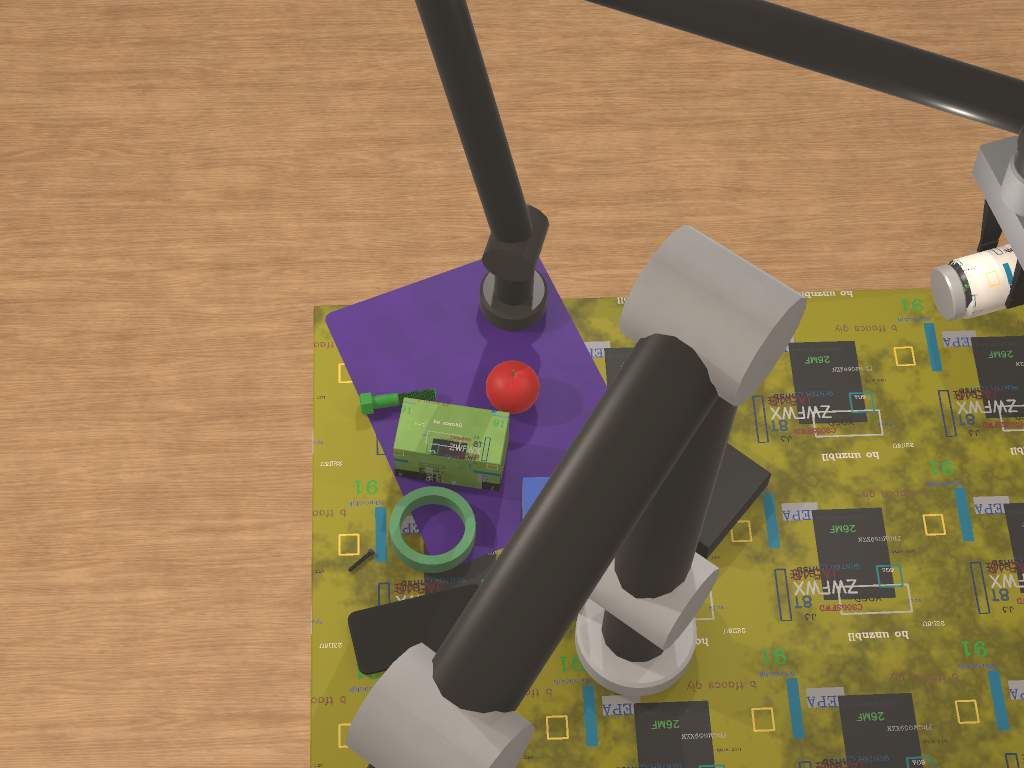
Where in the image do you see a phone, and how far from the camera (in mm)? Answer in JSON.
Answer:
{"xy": [405, 626], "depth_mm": 2022}

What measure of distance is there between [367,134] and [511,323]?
134.8 centimetres

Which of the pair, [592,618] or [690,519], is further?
[592,618]

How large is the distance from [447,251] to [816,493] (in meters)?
1.352

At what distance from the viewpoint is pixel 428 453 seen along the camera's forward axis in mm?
2057

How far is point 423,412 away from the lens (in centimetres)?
208.3

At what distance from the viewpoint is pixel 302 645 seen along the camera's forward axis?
2.949m

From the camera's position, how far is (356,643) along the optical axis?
2.011m

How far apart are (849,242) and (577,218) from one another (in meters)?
0.508

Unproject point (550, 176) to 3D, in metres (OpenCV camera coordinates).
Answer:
(0.073, -0.393, 3.418)

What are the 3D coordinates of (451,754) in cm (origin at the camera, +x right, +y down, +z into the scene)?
(-4.6, 28.3, 137.8)

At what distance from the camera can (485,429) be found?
6.803 feet

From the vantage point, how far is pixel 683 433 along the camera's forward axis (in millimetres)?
1409

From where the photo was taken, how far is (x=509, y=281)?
7.064 ft

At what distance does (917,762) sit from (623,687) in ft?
1.083

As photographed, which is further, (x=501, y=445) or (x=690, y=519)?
(x=501, y=445)

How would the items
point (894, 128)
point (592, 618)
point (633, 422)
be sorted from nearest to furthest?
point (633, 422) → point (592, 618) → point (894, 128)

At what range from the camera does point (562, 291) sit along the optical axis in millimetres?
3293
